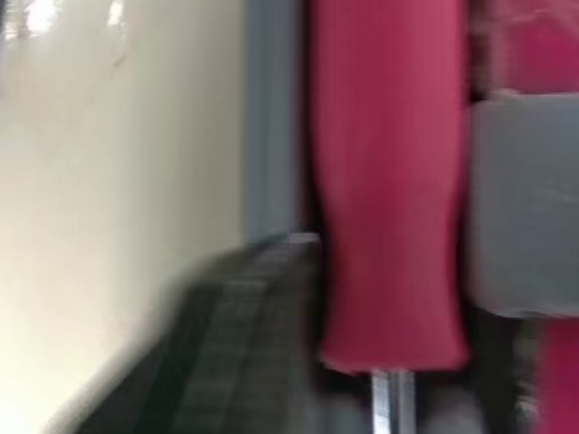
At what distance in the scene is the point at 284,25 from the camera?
0.114 meters

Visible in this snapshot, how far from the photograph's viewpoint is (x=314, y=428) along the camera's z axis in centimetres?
10.9

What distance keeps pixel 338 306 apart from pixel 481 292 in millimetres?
19

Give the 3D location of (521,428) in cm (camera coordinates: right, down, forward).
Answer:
(3.1, 2.8, 10.3)

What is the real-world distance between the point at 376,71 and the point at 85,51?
0.056 metres

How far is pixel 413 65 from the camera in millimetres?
107

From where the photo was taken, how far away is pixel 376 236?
0.347 ft

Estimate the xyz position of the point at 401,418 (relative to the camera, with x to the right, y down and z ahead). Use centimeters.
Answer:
(1.5, 2.8, 10.7)

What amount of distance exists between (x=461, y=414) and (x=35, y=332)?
7.1 cm

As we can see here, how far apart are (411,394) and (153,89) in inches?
2.54

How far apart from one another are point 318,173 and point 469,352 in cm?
3.2

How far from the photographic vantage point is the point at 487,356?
0.345ft

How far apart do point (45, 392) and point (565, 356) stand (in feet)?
0.273

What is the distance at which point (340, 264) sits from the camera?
10.7 cm

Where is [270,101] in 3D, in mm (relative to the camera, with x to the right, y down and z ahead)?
(-3, -16, 113)

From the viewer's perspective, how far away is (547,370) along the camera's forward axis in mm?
100

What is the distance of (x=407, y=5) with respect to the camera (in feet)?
0.356

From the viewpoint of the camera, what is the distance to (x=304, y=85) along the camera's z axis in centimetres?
11.3
